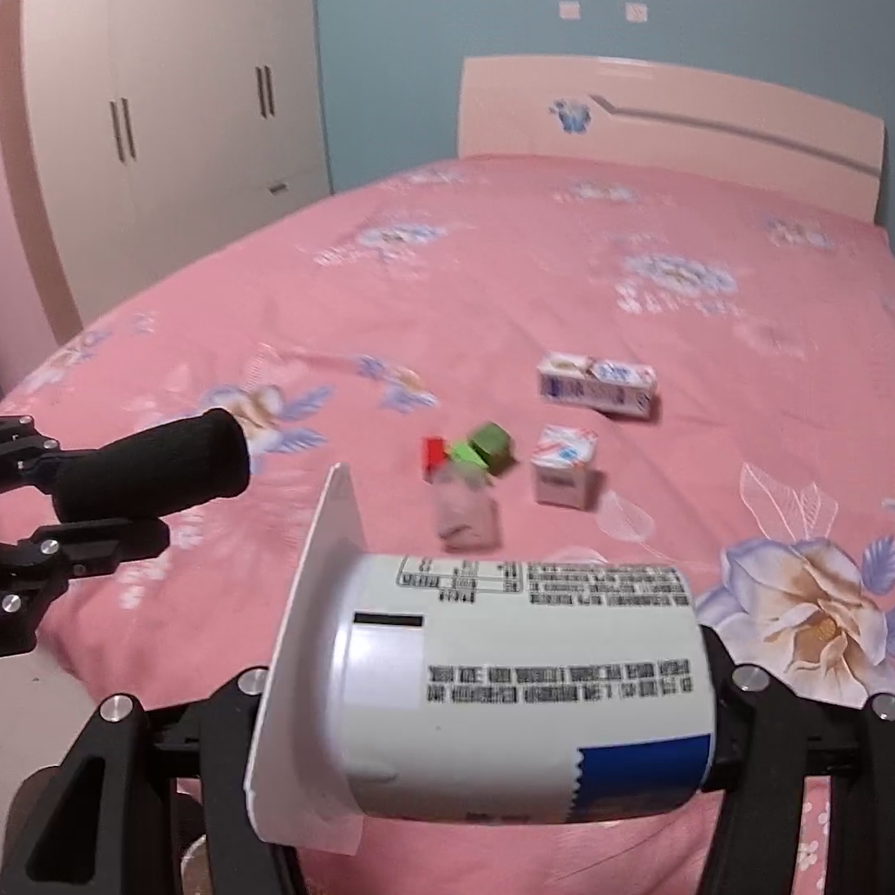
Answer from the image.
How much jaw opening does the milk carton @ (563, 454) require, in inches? 1.9 inches
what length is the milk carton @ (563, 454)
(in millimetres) 68 millimetres
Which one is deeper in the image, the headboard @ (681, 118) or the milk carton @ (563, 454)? the headboard
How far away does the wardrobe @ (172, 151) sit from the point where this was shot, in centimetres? 147.3 centimetres
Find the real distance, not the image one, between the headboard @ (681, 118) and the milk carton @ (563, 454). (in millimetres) 1847 millimetres
